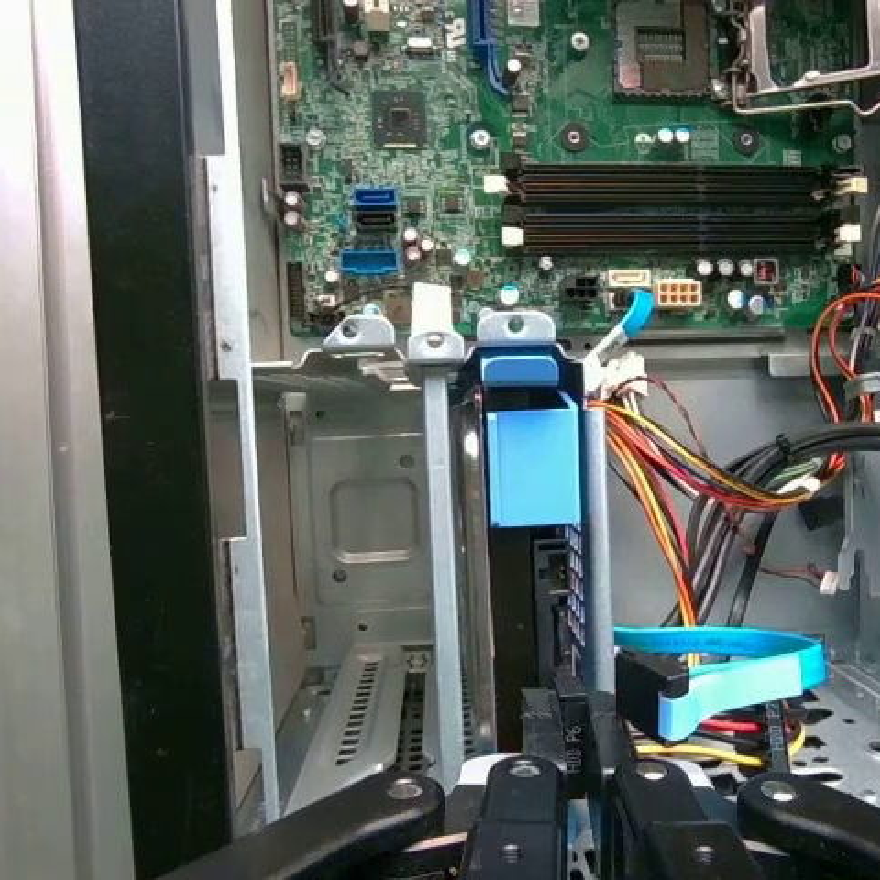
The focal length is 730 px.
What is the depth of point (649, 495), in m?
0.255
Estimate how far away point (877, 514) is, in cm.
28.4
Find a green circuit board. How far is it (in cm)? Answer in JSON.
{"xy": [418, 74], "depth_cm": 29.9}
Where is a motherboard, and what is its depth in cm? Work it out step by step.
Location: (536, 154)
Edge pixels: (279, 168), (847, 168)
Size in pixels = 847 - 279 = 568 px
Real size ≈ 23.8 cm
Depth = focal length × real size / size in pixels = 730 × 23.8 / 568 = 30.6 cm
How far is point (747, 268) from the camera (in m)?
0.308
